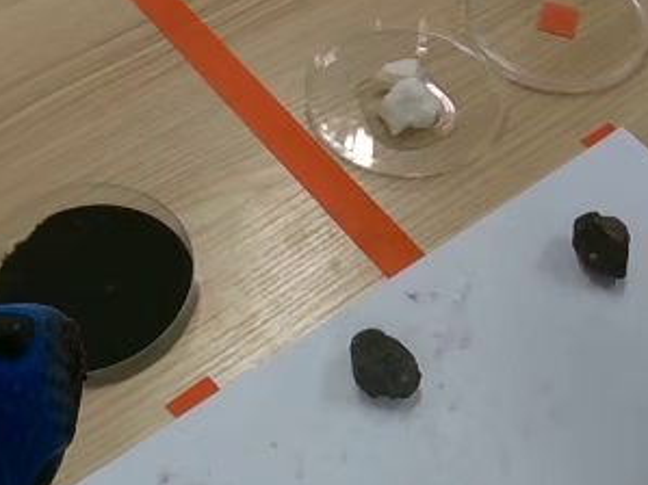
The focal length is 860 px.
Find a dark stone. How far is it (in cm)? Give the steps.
Location: (382, 364)
Edges: (352, 364), (417, 364)
Size in pixels = 417 - 352 = 65 px
True size ~ 2.4 cm
Depth = focal length * true size / size in pixels = 860 * 2.4 / 65 = 31.8 cm
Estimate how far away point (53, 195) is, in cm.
36.4
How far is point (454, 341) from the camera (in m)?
0.337
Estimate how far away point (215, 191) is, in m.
0.369
